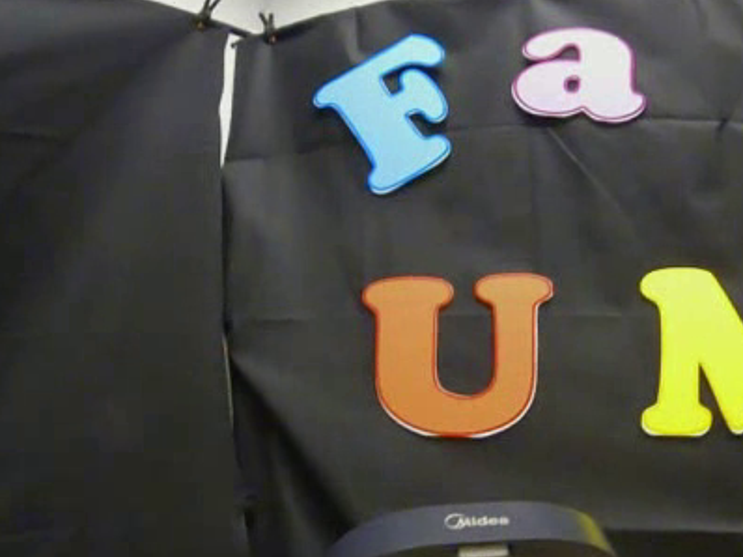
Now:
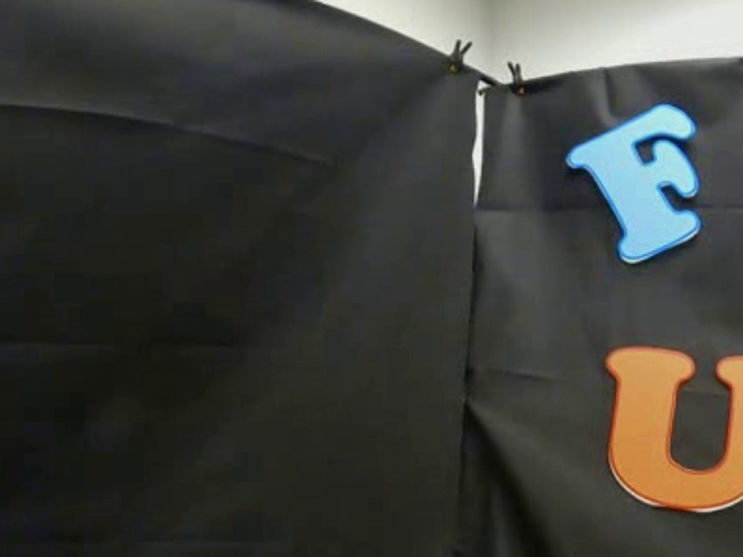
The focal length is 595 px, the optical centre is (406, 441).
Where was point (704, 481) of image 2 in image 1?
[477, 405]
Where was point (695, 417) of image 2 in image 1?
[459, 341]
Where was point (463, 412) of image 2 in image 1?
[229, 366]
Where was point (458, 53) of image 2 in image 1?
[206, 9]
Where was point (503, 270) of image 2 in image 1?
[251, 218]
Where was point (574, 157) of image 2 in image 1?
[320, 97]
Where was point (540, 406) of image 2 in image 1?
[301, 350]
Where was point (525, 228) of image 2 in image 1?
[276, 174]
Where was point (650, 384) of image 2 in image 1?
[409, 313]
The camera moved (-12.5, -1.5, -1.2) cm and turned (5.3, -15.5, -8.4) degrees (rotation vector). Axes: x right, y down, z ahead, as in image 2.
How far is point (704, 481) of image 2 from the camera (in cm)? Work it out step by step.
Same point in image 1: (477, 405)
Lens distortion: too large to triangulate
Depth by eye ≈ 90.2 cm
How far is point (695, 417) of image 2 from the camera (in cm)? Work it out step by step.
Same point in image 1: (459, 341)
Lens distortion: too large to triangulate
Depth by eye ≈ 91.6 cm
